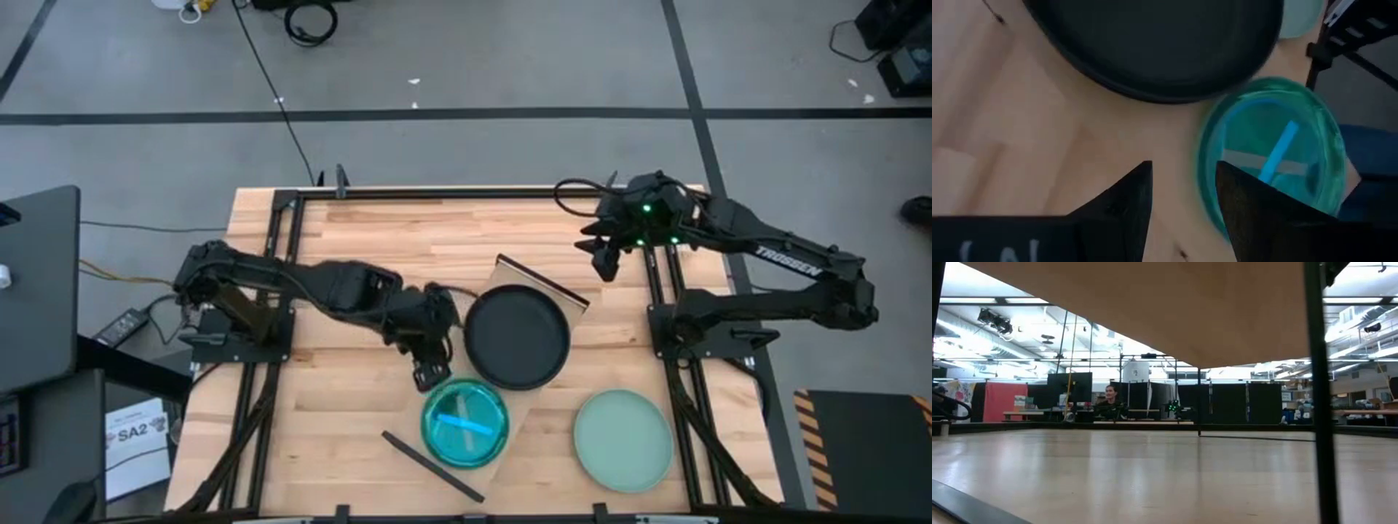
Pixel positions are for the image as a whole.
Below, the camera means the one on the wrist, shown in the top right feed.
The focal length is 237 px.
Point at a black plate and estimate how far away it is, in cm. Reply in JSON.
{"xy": [1157, 43], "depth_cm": 18.5}
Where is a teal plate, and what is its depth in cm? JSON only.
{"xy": [1274, 156], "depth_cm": 22.1}
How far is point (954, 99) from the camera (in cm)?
28.0
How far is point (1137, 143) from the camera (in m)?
0.189
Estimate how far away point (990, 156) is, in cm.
28.7
